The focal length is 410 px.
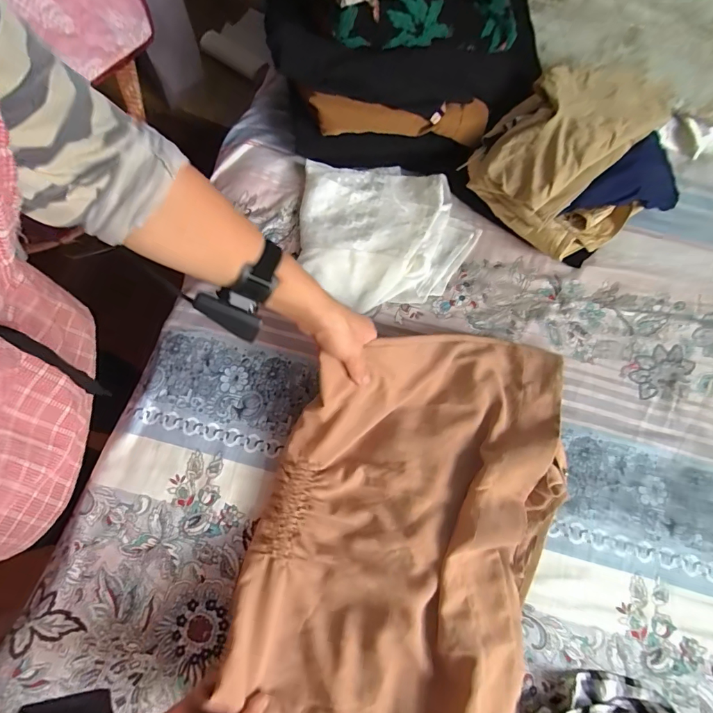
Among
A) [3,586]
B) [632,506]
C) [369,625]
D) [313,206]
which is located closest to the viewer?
[369,625]

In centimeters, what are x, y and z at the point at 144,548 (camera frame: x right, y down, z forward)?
(-26.2, 23.8, 51.4)

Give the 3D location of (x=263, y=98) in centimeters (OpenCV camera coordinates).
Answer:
(-15.6, -43.5, 69.8)

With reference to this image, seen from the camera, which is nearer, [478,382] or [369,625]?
[369,625]

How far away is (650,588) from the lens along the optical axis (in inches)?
19.95

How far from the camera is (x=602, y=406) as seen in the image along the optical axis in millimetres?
564

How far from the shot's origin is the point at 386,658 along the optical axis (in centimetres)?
45.3

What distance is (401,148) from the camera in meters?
0.629

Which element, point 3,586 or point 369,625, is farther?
point 3,586

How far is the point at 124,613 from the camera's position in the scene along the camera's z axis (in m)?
0.491

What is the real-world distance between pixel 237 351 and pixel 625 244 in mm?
598

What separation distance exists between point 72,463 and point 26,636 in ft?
0.643

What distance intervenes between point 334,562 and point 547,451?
0.289 metres

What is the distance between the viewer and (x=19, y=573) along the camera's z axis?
3.175 feet

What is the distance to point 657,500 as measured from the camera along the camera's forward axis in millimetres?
532

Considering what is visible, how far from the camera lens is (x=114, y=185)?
0.299 m

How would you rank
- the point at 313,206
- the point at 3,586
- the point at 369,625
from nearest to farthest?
the point at 369,625
the point at 313,206
the point at 3,586

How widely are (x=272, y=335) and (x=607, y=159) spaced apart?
1.679ft

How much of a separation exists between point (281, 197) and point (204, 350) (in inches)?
10.81

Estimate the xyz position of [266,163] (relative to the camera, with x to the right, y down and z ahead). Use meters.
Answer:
(-0.145, -0.311, 0.668)

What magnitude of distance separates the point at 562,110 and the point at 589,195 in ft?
0.387

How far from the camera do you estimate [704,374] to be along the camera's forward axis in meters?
0.579
